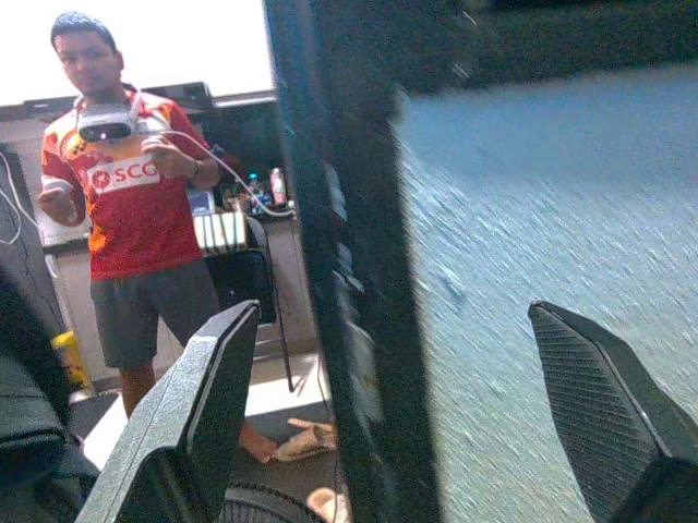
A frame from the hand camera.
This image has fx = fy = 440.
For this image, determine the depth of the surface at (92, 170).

121.0 cm.

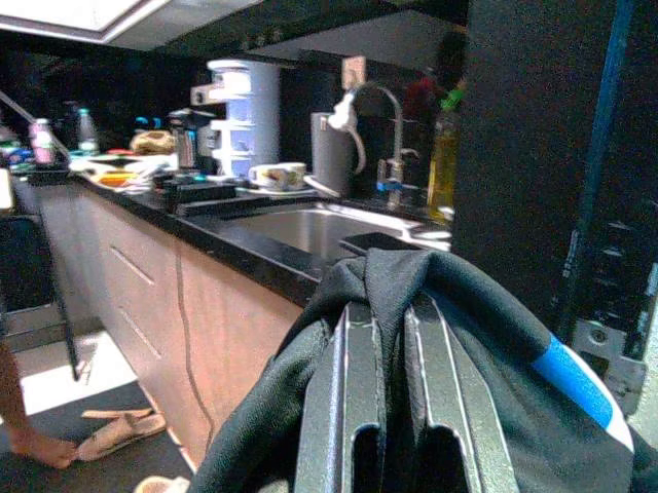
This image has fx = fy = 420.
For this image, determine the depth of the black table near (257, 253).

65.5 cm.

